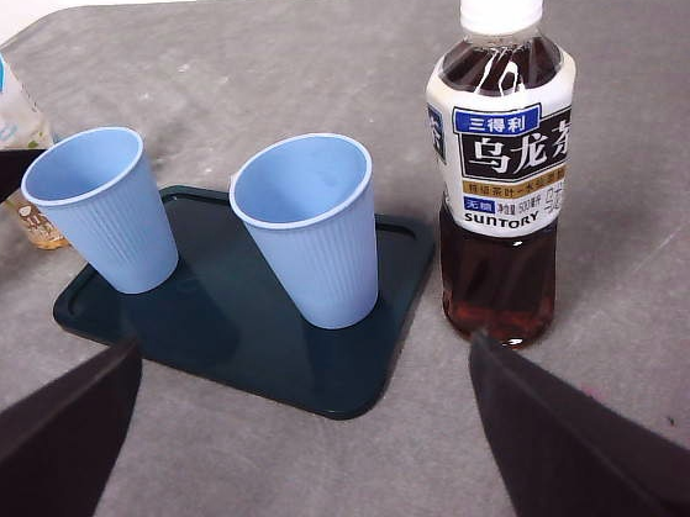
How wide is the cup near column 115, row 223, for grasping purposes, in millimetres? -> 76 mm.
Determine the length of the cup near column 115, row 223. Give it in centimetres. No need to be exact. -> 12 cm.
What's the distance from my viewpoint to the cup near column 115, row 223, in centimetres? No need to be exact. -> 37 cm.
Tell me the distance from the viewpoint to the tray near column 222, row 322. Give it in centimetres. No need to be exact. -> 39 cm.
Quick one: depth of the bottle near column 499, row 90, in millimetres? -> 219 mm.
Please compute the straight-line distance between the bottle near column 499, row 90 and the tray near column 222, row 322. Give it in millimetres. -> 248 mm.
